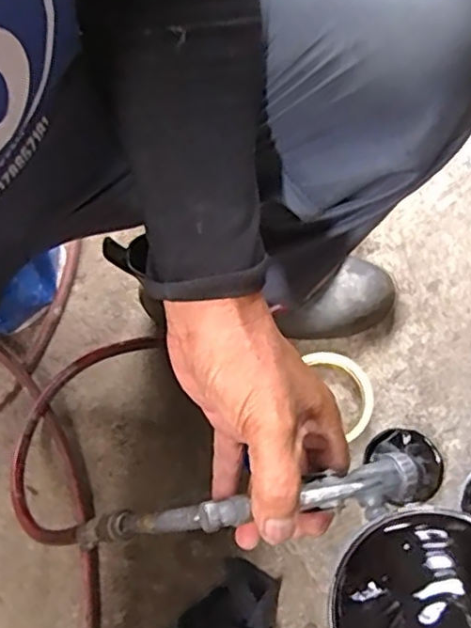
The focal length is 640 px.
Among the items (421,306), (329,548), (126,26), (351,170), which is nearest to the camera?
(126,26)

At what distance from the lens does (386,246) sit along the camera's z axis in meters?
0.71

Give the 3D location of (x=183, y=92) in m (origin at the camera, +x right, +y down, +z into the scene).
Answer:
(-0.025, -0.106, 0.305)

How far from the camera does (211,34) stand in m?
0.30

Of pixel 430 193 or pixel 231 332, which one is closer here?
pixel 231 332

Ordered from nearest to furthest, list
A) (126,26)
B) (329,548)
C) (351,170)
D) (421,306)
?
(126,26)
(351,170)
(329,548)
(421,306)

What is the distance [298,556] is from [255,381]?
0.38m

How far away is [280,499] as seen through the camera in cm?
30.0

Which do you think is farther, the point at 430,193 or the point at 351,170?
the point at 430,193

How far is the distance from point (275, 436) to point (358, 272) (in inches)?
15.22

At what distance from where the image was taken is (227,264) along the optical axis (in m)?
0.32

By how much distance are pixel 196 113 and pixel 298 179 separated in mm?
77

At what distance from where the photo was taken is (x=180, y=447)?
662 millimetres

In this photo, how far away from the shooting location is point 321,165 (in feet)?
1.13

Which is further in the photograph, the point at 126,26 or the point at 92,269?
the point at 92,269

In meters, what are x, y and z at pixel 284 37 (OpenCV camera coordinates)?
(0.025, -0.142, 0.328)

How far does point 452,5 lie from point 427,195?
43.5 cm

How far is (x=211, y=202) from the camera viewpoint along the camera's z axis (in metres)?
0.32

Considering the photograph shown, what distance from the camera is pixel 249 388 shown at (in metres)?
0.31

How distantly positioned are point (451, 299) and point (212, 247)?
1.430 ft

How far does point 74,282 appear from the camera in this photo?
73.2cm

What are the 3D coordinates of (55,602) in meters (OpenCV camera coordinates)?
(-0.181, 0.291, 0.633)

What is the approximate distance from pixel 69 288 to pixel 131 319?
0.08 m
